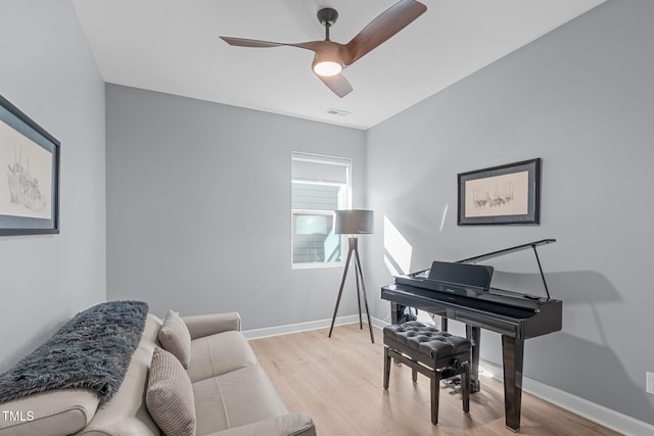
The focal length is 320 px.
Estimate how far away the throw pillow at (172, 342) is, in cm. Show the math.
Edge pixels: (169, 310), (187, 368)
Physical span ~ 37.3 cm
Span in the image = sqrt((187 - 169)**2 + (368 - 310)**2) = 61 px
Depth = focal length * physical span / span in the image = 320 * 37.3 / 61 = 195.7 cm
